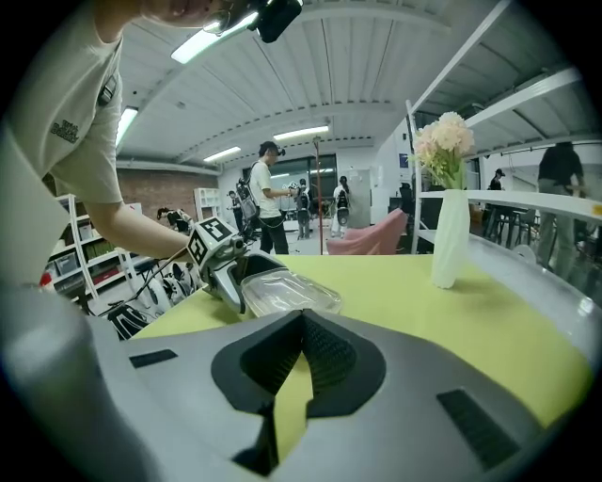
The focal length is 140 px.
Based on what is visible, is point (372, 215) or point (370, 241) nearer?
point (370, 241)

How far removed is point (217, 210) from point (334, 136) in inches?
186.28

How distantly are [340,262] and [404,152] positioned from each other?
5.22m

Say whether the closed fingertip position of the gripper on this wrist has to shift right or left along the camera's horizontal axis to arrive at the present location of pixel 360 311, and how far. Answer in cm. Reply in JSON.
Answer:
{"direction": "right", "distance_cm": 11.1}

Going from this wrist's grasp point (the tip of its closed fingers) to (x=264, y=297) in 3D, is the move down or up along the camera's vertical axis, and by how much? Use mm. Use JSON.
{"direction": "down", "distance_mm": 45}

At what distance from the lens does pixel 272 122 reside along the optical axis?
8.038 ft

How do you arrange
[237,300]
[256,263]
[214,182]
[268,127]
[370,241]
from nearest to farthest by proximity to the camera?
[237,300]
[256,263]
[370,241]
[268,127]
[214,182]

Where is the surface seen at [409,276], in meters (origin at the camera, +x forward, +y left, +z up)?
(0.307, -0.275, -0.090)

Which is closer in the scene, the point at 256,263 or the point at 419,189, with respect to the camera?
the point at 256,263

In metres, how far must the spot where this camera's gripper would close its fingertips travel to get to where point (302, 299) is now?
0.13

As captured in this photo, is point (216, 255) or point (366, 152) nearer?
point (216, 255)

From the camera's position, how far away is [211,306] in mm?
263

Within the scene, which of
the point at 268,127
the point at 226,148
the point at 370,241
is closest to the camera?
the point at 370,241

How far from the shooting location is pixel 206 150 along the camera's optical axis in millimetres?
3048

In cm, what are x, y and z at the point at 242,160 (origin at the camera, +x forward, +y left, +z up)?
(448.0, 211.9, 287.2)

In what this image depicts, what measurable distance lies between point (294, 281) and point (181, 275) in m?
1.98

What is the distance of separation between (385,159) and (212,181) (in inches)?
241.73

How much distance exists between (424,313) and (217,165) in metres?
6.16

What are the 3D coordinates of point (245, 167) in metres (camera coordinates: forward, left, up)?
(4.518, 1.999, 2.611)

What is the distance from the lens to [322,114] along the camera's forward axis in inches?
87.82

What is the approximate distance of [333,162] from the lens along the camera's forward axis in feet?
13.52

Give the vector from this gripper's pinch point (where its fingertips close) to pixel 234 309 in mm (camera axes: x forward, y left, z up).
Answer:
(84, 94, -50)

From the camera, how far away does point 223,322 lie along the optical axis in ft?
0.73

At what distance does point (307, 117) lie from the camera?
2.30m

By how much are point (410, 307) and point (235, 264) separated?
0.34 m

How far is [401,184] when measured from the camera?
3723 millimetres

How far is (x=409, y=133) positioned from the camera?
3263 mm
